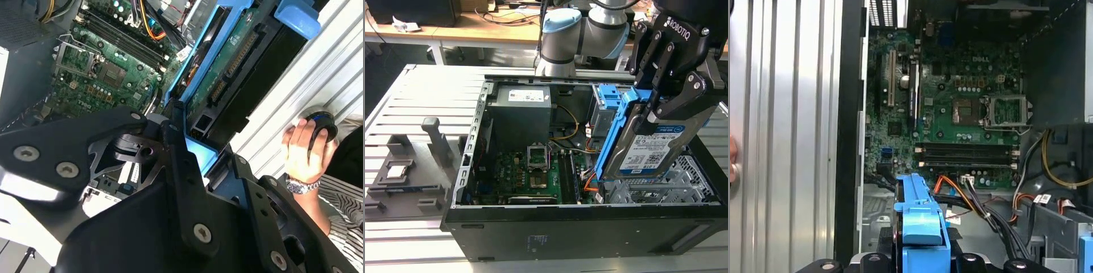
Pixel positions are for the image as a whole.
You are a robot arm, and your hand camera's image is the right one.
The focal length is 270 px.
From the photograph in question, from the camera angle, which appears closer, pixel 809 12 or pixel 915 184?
pixel 915 184

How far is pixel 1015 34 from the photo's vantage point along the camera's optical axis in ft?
1.190

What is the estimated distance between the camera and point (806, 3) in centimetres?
44.2

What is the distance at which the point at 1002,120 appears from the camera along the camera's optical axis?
425mm

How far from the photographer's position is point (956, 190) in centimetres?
38.1

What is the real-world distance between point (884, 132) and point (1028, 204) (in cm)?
23.2

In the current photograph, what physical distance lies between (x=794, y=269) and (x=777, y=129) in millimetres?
229

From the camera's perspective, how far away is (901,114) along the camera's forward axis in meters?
0.424

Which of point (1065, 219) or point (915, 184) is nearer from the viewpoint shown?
point (915, 184)

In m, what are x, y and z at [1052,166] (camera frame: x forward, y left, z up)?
(0.442, -0.225, -0.047)

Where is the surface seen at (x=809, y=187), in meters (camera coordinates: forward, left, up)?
(0.435, 0.167, -0.082)

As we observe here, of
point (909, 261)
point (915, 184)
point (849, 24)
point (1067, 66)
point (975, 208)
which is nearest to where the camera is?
point (909, 261)

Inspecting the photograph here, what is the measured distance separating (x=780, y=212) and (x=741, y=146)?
0.412 feet

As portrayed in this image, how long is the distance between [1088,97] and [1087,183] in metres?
0.149

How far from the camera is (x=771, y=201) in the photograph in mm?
432

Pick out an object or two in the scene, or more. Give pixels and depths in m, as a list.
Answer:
- blue bracket [918, 225]: 0.125 m

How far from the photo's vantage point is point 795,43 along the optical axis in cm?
43.9

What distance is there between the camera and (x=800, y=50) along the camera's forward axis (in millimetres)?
439
